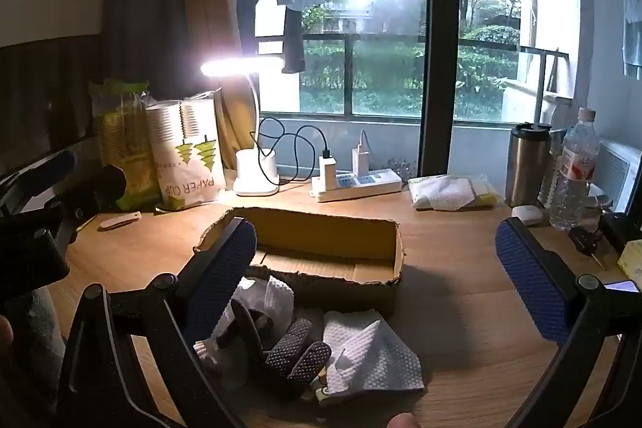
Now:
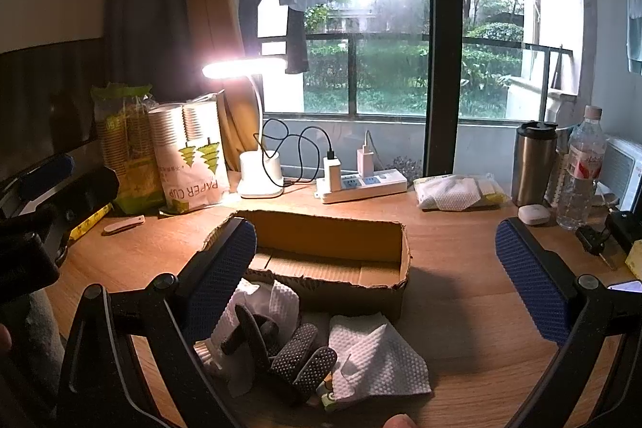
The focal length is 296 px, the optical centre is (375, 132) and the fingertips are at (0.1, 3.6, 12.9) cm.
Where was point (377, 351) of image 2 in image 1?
[371, 346]
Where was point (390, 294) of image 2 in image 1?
[383, 290]
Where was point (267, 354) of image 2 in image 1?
[261, 349]
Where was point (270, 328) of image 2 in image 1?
[265, 322]
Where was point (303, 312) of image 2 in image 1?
[297, 307]
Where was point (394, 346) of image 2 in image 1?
[387, 341]
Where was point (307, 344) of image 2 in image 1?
[301, 338]
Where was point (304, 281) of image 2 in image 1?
[299, 277]
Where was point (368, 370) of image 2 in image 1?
[362, 365]
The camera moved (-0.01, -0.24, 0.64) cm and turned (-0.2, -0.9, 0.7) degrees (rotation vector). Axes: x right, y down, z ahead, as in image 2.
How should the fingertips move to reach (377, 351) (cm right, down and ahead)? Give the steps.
Match in image 1: (371, 346)
Lens distortion: too large to triangulate
Depth ≈ 22.3 cm
Right of the camera ≈ 0.2 cm
Down from the camera ≈ 20.7 cm
From the fingertips = (right, down, depth) − fingertips = (0.2, 20.7, 22.3) − (0.1, 3.6, 12.9) = (0.1, 17.1, 9.4) cm
Would the fingertips close on that exact spot? no
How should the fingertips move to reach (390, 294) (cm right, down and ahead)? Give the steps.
Match in image 1: (383, 290)
Lens distortion: too large to triangulate
Depth ≈ 28.0 cm
Right of the camera ≈ 1.6 cm
Down from the camera ≈ 17.2 cm
From the fingertips = (right, down, depth) − fingertips = (1.6, 17.2, 28.0) − (0.1, 3.6, 12.9) = (1.5, 13.6, 15.1) cm
Would the fingertips close on that exact spot? no
